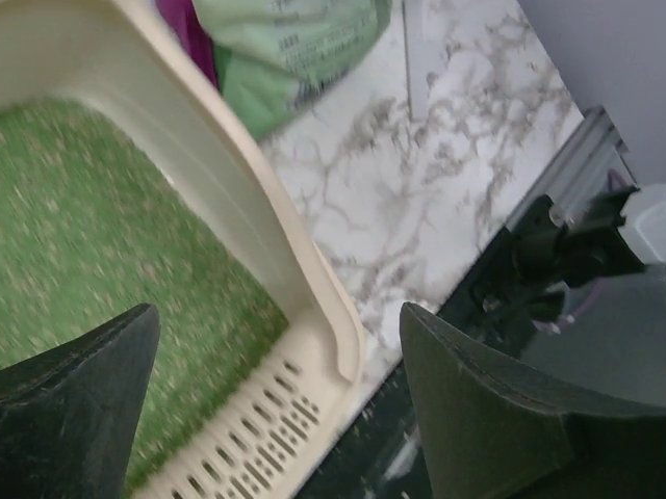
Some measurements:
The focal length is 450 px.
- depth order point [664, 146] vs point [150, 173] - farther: point [664, 146]
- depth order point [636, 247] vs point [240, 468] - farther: point [636, 247]
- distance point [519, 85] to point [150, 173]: 20.2 inches
